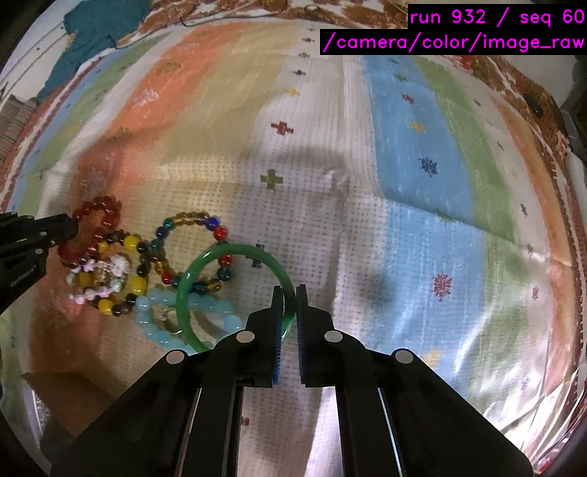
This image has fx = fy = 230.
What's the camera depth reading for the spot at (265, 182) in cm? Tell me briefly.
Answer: Maybe 16.1 centimeters.
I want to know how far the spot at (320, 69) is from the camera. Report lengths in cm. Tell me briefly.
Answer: It's about 22.1 centimeters away.
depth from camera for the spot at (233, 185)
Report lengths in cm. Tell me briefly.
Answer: It's about 16.0 centimeters away.
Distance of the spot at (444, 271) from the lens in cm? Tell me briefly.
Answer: About 14.7 centimeters from the camera.
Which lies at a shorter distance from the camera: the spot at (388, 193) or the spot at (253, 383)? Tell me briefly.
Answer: It looks like the spot at (253, 383) is nearer.
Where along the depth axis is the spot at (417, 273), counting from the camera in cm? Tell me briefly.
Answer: I'd estimate 14.5 centimeters.
